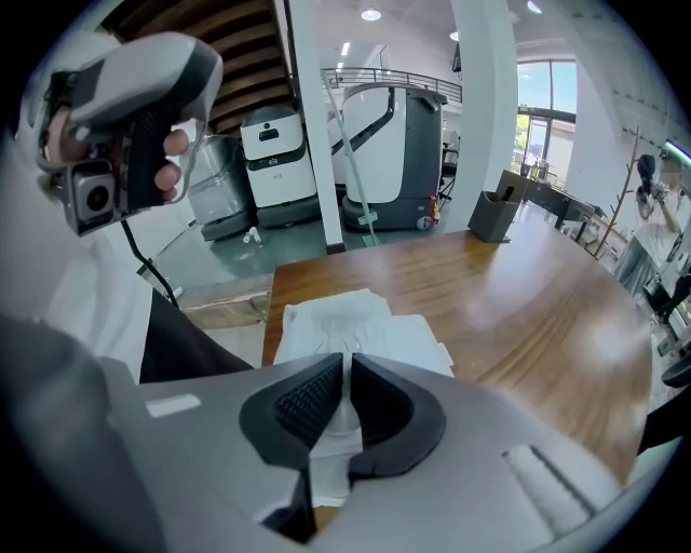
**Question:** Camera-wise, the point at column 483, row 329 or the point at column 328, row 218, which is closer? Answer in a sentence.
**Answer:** Of the point at column 483, row 329 and the point at column 328, row 218, the shallower in depth is the point at column 483, row 329.

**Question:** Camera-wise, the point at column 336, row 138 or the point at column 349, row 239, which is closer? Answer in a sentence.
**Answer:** Of the point at column 336, row 138 and the point at column 349, row 239, the shallower in depth is the point at column 349, row 239.

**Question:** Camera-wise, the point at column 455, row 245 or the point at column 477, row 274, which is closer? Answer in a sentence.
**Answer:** Of the point at column 455, row 245 and the point at column 477, row 274, the shallower in depth is the point at column 477, row 274.

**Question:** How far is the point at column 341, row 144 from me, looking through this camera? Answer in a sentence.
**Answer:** The z-distance from the camera to the point at column 341, row 144 is 143.1 centimeters.

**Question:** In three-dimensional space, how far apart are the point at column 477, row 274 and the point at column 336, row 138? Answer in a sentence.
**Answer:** From the point at column 477, row 274 to the point at column 336, row 138 it is 191.9 centimeters.

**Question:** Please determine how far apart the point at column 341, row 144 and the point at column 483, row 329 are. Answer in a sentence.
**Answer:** The vector from the point at column 341, row 144 to the point at column 483, row 329 has a length of 191.5 centimeters.

